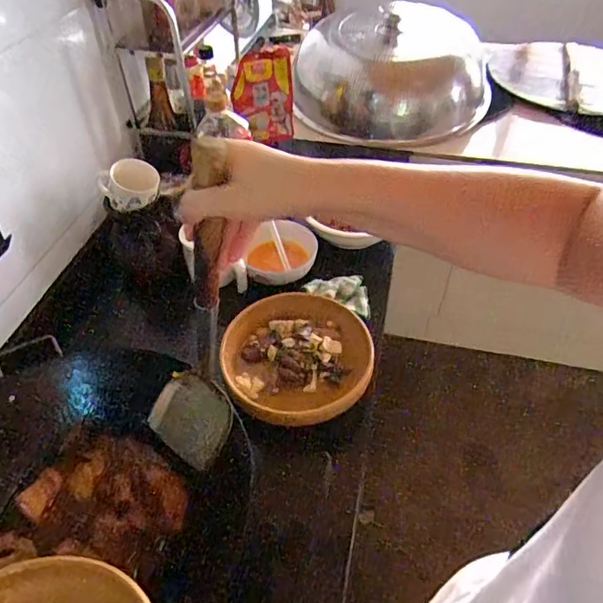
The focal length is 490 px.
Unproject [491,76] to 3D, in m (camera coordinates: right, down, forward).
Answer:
(0.586, -0.694, 1.512)

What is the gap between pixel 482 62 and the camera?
1.496 m

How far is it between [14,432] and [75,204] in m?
0.481

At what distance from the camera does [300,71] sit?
135.1 cm

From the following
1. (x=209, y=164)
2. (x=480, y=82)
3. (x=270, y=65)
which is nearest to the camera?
(x=209, y=164)

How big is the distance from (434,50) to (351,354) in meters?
1.176

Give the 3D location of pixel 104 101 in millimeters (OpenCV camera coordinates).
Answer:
(-381, -388, 946)

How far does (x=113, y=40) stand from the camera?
2.915ft

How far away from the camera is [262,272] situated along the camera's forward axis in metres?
0.898

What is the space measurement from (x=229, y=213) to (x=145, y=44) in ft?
2.276

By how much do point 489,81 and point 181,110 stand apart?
3.191 ft

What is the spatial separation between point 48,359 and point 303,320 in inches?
14.61

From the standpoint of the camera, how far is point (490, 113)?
1.413m

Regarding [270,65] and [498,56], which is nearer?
[270,65]

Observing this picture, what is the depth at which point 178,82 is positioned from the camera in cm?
97.2

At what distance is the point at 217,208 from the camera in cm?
37.9

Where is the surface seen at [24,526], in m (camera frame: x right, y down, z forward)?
(-0.303, 0.246, 0.546)

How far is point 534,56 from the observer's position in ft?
5.027

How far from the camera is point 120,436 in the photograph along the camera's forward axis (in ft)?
2.042

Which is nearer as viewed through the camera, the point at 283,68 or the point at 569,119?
the point at 283,68

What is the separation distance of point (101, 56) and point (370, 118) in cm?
67.9

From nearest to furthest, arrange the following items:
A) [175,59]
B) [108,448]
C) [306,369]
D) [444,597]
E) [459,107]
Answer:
1. [444,597]
2. [108,448]
3. [306,369]
4. [175,59]
5. [459,107]

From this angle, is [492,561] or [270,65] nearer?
[492,561]
